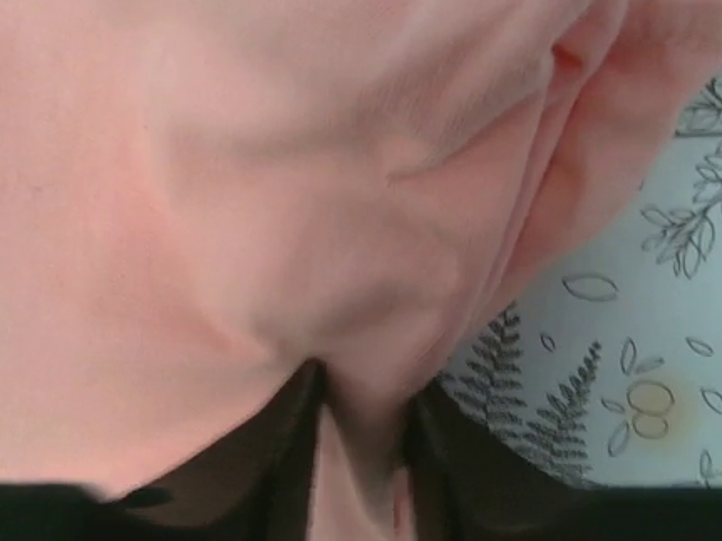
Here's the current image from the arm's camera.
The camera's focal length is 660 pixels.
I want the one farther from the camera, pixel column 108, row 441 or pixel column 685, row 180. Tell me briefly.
Pixel column 108, row 441 is deeper.
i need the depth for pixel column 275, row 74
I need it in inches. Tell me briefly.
Approximately 4.8 inches.
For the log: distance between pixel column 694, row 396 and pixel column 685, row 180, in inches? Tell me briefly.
Somewhere around 1.7 inches.
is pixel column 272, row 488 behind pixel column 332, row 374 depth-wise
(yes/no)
No
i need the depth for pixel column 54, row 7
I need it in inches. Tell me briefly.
Its depth is about 5.8 inches.
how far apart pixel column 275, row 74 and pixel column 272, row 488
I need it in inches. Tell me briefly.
Roughly 3.0 inches in a straight line.
